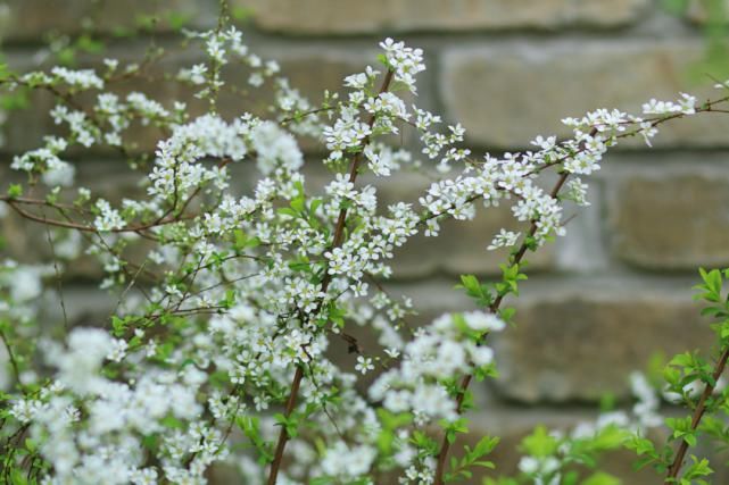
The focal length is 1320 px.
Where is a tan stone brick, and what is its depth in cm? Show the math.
Position in the image: (594, 337)
Edges: (498, 362), (696, 308)
Size in pixels = √((696 - 498)² + (362 - 308)²) = 205 px
True size ≈ 19.0 cm
Distance from the camera = focal length · true size / size in pixels = 1320 · 19.0 / 205 = 122.3 cm
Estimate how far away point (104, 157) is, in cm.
125.7
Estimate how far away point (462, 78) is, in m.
1.231
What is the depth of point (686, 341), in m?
1.222
